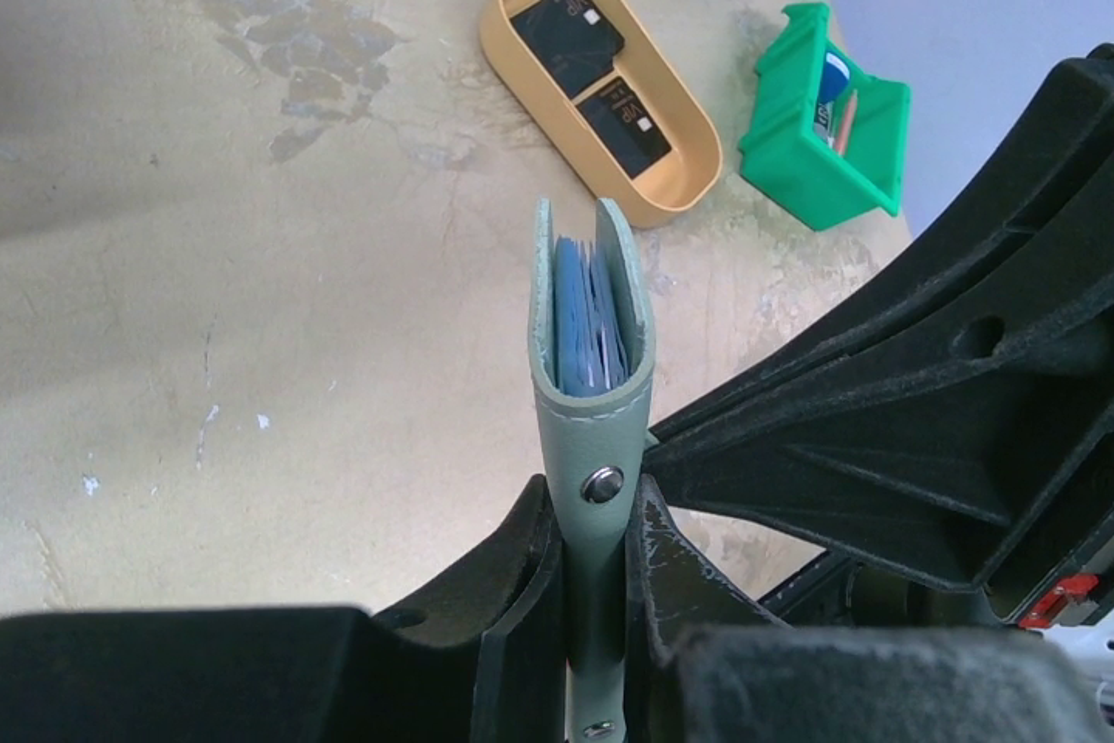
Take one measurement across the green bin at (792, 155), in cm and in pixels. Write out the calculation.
Actual span ≈ 13.6 cm
Opposite edges: (754, 110), (908, 125)
Span in pixels = √((908 − 754)² + (125 − 110)²) = 155 px
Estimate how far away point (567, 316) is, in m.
0.107
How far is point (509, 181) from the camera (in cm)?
43.2
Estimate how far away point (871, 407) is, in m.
0.135
